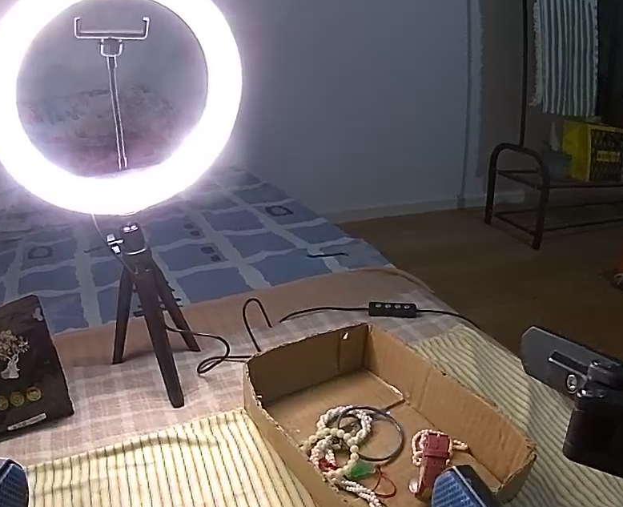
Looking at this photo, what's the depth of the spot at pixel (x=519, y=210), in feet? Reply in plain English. Depth: 7.7ft.
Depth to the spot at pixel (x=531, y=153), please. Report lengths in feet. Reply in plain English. Approximately 6.0ft.
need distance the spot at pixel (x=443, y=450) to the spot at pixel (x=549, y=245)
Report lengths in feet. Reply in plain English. approx 6.0ft
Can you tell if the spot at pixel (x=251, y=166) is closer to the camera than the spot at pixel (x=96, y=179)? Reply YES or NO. NO
